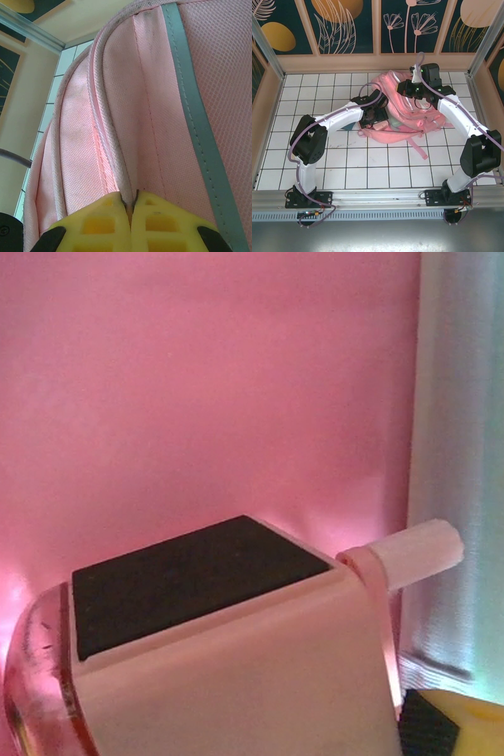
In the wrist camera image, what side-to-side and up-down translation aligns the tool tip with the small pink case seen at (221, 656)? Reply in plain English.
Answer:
0.5 cm to the right and 1.7 cm up in the gripper's own frame.
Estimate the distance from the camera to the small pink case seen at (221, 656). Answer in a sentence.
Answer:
The small pink case seen at (221, 656) sits about 8.3 cm away.
